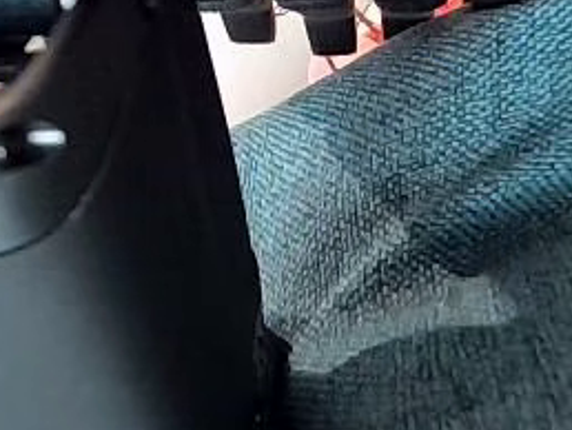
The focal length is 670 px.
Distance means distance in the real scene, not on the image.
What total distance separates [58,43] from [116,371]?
2.9cm

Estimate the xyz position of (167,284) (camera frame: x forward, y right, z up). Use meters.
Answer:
(0.062, -0.010, -0.006)

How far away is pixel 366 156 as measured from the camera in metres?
0.100

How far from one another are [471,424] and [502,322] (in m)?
0.014

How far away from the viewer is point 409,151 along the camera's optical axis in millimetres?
98

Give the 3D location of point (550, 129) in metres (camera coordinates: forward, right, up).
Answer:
(0.093, 0.038, 0.012)

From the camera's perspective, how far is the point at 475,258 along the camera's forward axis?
0.091 metres

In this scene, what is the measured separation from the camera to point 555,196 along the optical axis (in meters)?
0.090

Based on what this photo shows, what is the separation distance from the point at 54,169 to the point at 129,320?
1.6 cm

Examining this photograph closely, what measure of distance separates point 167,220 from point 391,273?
41 mm

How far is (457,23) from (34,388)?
0.247 feet

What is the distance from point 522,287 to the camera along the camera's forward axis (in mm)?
85

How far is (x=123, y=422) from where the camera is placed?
0.211ft

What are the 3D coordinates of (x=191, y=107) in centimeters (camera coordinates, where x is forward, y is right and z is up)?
(6.4, -0.9, 1.0)

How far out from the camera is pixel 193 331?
0.216ft

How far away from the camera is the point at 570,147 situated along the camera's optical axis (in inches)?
3.59

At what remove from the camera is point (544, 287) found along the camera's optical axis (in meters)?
0.083
